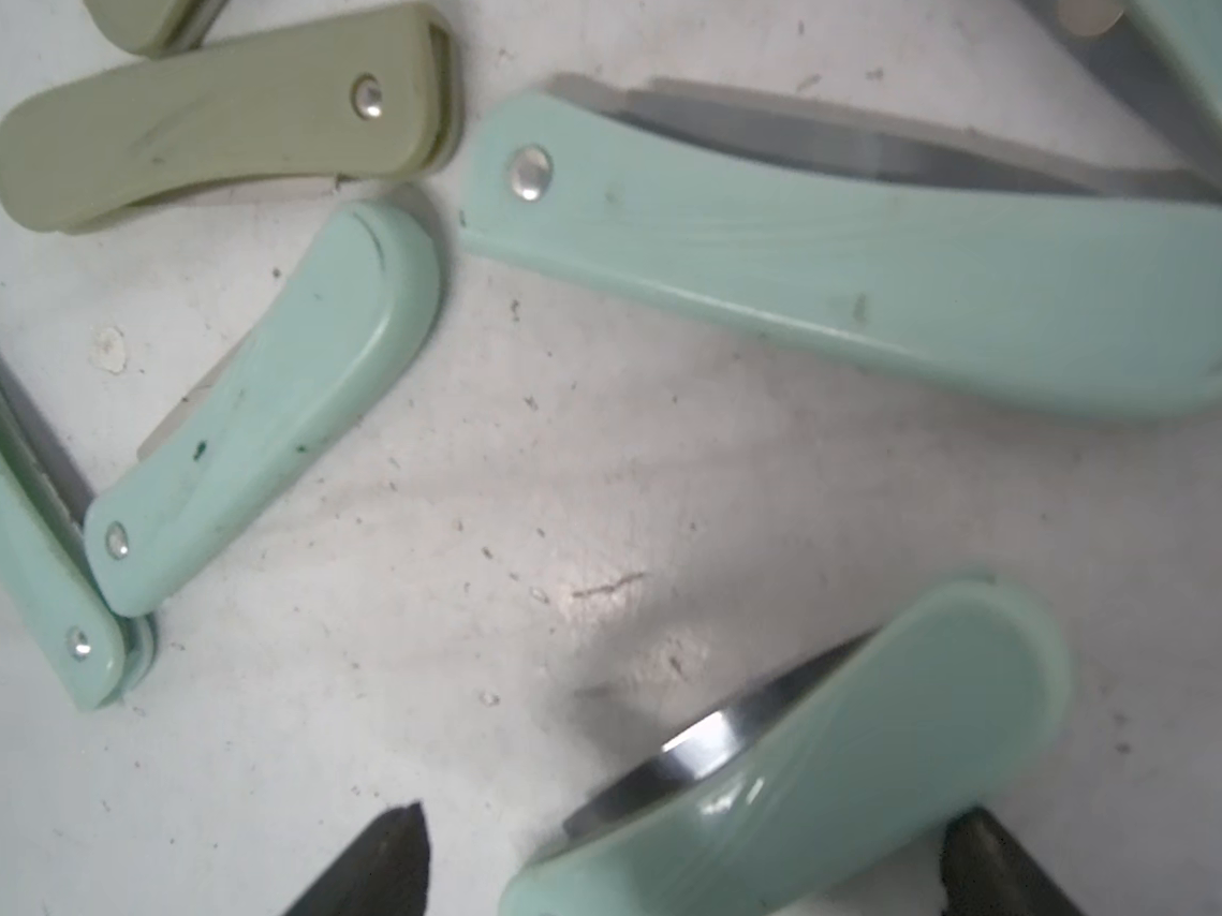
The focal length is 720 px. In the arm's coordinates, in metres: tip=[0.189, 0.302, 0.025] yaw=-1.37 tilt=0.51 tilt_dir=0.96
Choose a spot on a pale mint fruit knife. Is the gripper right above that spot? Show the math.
Pale mint fruit knife: at (814, 773)
Spot straight below the gripper: (701, 827)
Gap right in the picture ~ 0.016 m
Gap up in the picture ~ 0.011 m
Picture right, in the arm's axes = (cos(yaw), sin(yaw)) = (cos(-1.37), sin(-1.37)) = (0.199, -0.980)
Picture up, in the arm's axes = (-sin(yaw), cos(yaw)) = (0.980, 0.199)
Move = gap right * picture right + gap up * picture up = 0.016 * (0.199, -0.980) + 0.011 * (0.980, 0.199) = (0.014, -0.013) m
New position = tip + move = (0.189, 0.302) + (0.014, -0.013) = (0.203, 0.289) m
Length of the move = sqrt(0.014**2 + (-0.013)**2) = 0.019 m
Lined up (within 0.02 m)? 0.019 < 0.02, so yes
